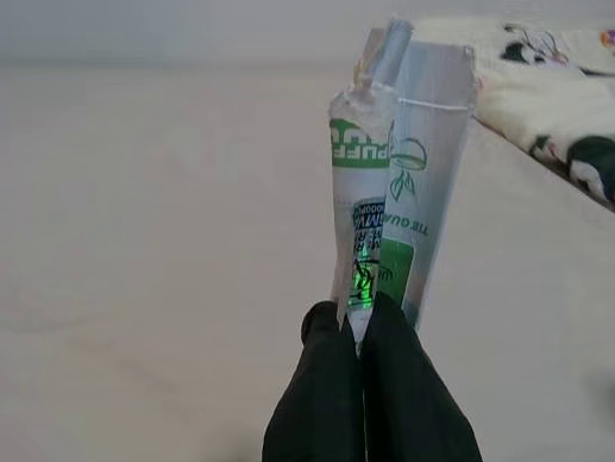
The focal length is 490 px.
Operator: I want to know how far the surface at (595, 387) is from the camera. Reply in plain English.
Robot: The camera is 29.5cm from the surface at (595, 387).
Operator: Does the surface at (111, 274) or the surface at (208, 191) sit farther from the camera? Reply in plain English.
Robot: The surface at (208, 191), I'd say.
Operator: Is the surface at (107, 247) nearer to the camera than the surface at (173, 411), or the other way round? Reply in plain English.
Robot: The surface at (173, 411).
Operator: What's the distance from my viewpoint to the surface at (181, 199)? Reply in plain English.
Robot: Maybe 45.0cm.
